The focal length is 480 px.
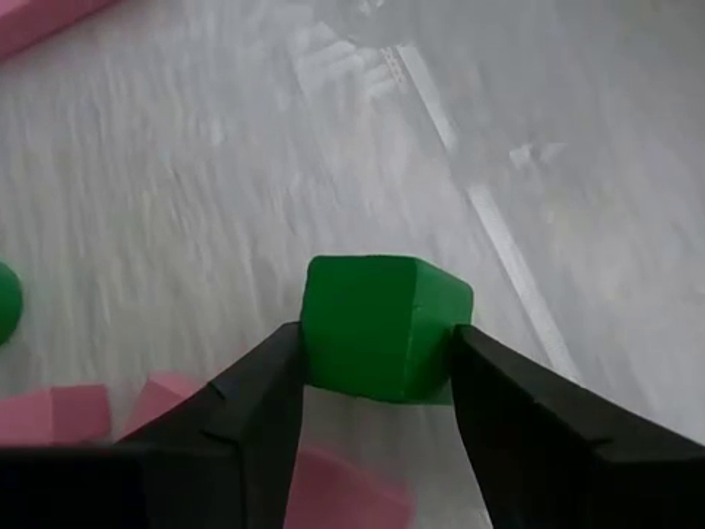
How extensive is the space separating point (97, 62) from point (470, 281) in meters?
0.132

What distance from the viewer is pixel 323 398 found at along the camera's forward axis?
12.7 cm

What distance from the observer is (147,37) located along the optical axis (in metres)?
0.147

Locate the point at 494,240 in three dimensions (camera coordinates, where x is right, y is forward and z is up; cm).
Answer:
(3.8, 13.1, 0.7)

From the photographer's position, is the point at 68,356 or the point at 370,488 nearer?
the point at 370,488

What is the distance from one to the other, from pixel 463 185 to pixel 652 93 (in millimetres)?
58

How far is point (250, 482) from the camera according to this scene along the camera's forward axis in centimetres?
6.4

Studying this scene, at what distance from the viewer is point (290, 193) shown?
0.136 m

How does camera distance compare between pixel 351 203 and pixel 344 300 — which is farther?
pixel 351 203

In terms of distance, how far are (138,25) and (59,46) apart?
0.027 metres

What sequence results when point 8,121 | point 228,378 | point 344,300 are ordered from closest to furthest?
point 228,378 < point 344,300 < point 8,121

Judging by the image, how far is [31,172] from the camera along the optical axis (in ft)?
0.465

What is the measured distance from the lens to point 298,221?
0.442ft

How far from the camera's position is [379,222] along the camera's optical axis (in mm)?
133

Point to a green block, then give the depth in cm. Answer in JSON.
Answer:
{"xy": [385, 324], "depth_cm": 9.4}

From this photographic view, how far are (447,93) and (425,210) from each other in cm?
3.5

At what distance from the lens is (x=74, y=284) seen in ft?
0.445

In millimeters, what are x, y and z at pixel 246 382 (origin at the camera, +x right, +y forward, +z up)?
(-17, 74, -19)
